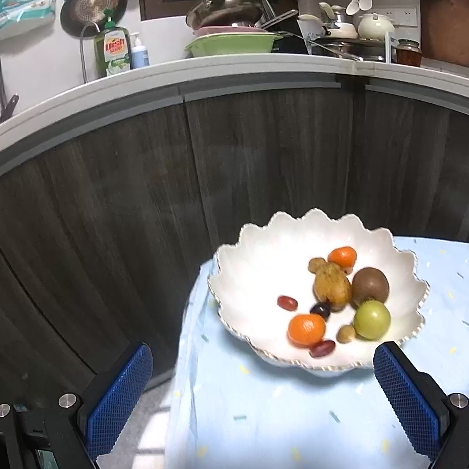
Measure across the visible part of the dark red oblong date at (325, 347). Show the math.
Physical size ≈ 3.3 cm
Edge pixels: (310, 355), (335, 343)
Size in the image = √((335 - 310)² + (355 - 343)²) = 28 px
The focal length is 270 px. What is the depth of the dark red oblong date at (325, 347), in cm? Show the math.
Distance = focal length · physical size / size in the image = 270 · 3.3 / 28 = 31.8 cm
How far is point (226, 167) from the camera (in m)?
0.503
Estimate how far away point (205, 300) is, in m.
0.385
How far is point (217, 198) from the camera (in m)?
0.527
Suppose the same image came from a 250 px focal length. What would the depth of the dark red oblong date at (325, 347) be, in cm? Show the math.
Distance = focal length · physical size / size in the image = 250 · 3.3 / 28 = 29.5 cm
